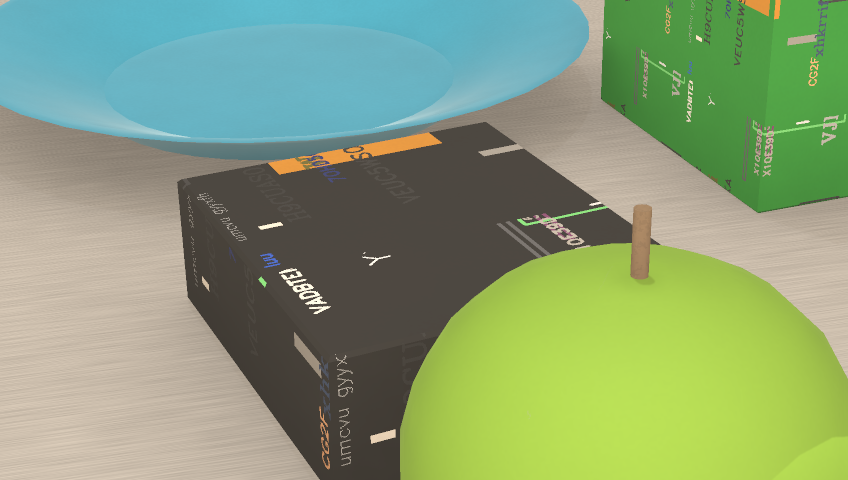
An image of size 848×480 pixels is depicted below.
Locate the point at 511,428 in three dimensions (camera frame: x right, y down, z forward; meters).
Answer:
(0.011, 0.024, 0.198)

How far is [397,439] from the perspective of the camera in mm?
270

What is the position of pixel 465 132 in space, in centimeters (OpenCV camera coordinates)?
(0.9, -2.4, 34.8)

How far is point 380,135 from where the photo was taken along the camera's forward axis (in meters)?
0.41

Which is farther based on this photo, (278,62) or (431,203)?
(278,62)

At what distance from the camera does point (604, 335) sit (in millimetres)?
200

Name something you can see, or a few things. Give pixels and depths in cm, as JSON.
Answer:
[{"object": "plate", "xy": [276, 67], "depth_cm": 46.7}]

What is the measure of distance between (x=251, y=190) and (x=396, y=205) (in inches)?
1.25

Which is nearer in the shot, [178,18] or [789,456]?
[789,456]

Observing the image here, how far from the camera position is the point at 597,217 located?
30.6cm

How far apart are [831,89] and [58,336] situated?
189 millimetres

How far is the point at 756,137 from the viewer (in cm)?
37.0

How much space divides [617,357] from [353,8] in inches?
12.92

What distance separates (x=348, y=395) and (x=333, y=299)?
0.02 meters

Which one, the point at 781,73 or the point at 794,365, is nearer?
the point at 794,365

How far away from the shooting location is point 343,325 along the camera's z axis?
26.7cm

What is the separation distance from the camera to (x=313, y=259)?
0.29 meters

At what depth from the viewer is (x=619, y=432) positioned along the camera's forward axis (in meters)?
0.19
